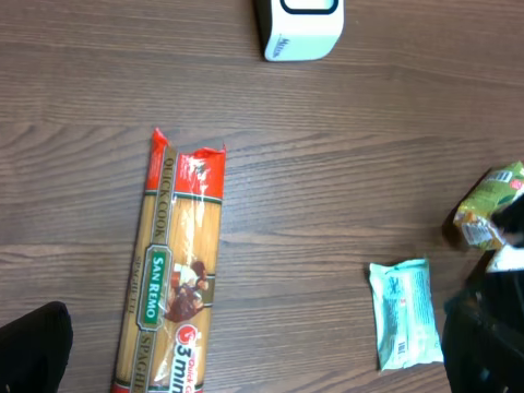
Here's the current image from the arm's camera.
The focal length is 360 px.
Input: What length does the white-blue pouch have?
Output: 122 mm
